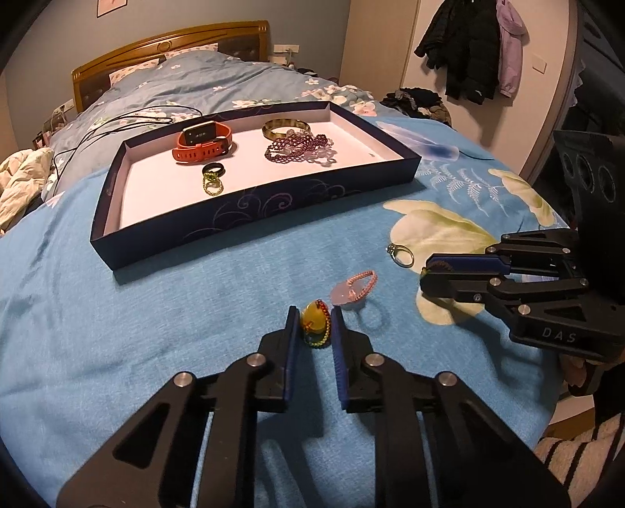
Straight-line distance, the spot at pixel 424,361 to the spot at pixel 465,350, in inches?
around 1.3 inches
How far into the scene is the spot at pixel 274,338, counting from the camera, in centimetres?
around 9.7 centimetres
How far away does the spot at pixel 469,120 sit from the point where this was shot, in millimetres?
around 1188 millimetres
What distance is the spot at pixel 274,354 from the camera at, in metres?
around 0.085 metres
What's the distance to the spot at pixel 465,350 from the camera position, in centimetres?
around 12.3 centimetres
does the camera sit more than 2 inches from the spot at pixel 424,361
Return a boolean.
true
